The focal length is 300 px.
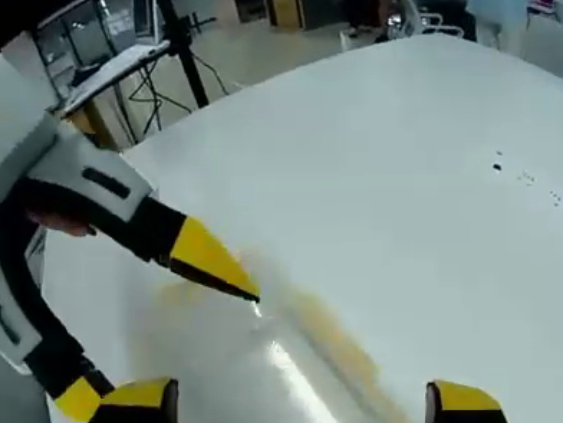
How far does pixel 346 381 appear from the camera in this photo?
187mm

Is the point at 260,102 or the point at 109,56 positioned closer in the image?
the point at 260,102

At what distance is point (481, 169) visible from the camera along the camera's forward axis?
12.04 inches

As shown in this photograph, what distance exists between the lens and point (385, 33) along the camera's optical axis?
293.3cm

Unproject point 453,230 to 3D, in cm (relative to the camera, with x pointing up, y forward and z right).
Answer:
(-1.6, 25.6, 16.3)

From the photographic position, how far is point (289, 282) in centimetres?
25.7

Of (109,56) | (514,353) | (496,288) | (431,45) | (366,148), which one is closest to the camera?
(514,353)

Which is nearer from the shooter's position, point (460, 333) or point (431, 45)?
point (460, 333)

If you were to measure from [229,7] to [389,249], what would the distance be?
600.0cm

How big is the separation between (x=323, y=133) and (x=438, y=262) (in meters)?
0.248

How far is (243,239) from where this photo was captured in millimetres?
304

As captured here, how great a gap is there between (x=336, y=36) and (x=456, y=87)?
3.616 m

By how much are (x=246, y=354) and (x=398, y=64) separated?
64.7 cm

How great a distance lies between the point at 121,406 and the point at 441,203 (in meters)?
0.311

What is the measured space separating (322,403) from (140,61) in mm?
673

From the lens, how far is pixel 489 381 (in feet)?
0.508

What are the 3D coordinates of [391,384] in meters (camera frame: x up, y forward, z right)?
(-0.121, 0.177, 0.076)

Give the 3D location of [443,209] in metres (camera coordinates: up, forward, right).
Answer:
(0.005, 0.277, 0.164)

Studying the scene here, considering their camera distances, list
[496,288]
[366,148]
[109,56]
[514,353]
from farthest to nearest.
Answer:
[109,56] → [366,148] → [496,288] → [514,353]

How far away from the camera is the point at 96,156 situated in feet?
0.407

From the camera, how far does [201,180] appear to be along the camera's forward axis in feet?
1.300

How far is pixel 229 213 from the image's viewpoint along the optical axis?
33.7cm

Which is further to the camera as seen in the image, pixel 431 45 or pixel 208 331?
pixel 431 45
